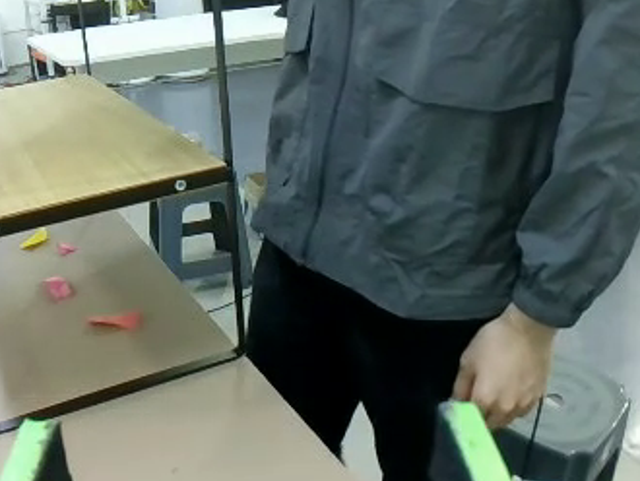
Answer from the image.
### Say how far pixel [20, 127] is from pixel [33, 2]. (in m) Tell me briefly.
Measured point to point, pixel [20, 127] and pixel [33, 2] are 5.535 m apart.

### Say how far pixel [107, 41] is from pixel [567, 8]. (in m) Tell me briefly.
Measured point to point, pixel [107, 41] and pixel [567, 8] are 1.807 m apart.

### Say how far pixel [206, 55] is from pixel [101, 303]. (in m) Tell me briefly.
Measured point to point, pixel [206, 55] and pixel [101, 303] are 1.447 m apart.

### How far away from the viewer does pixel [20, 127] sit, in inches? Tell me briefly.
From the viewpoint of this photo, pixel [20, 127] is 23.3 in away.

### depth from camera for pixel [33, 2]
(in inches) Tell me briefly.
From where the picture was taken, pixel [33, 2] is about 209.9 in away.

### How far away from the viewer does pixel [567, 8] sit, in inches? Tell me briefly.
In this image, the depth of pixel [567, 8] is roughly 19.2 in.

